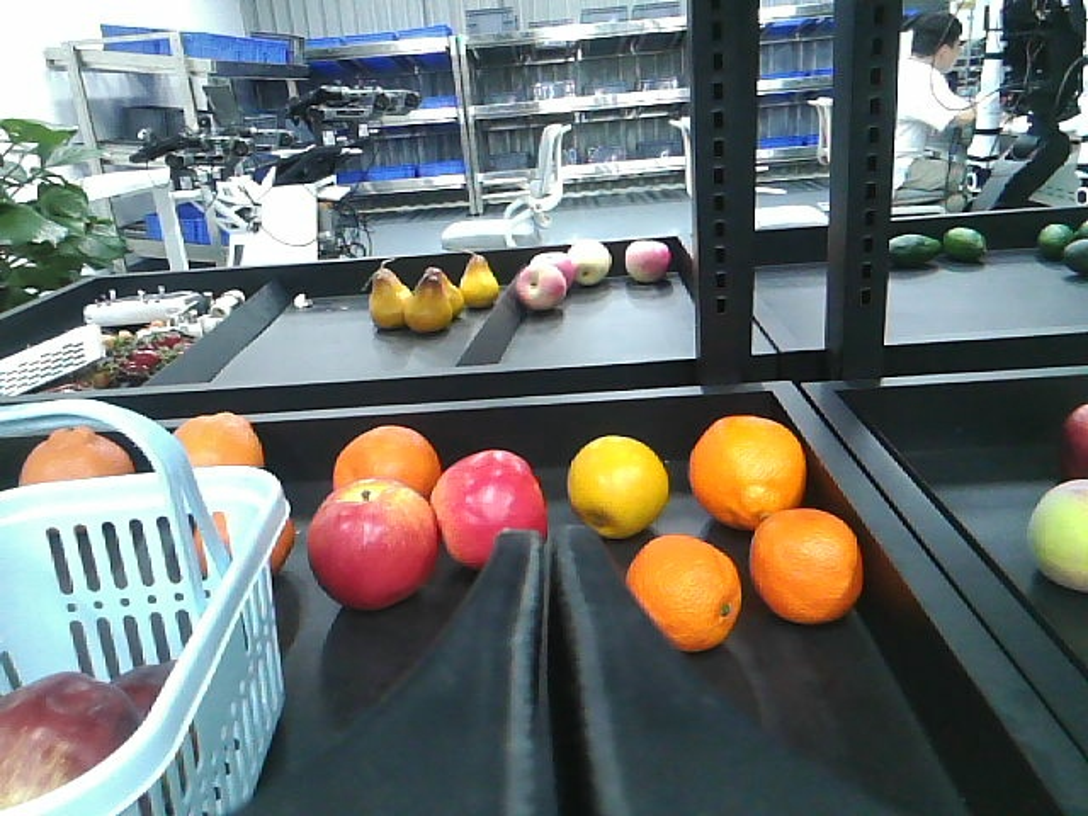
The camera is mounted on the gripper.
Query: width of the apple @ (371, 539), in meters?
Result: roughly 0.093 meters
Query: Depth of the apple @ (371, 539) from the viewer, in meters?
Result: It's about 0.584 meters away.
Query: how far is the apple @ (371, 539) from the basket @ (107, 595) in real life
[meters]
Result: Somewhere around 0.161 meters.
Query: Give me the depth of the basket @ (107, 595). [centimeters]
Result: Approximately 51.9 centimeters.
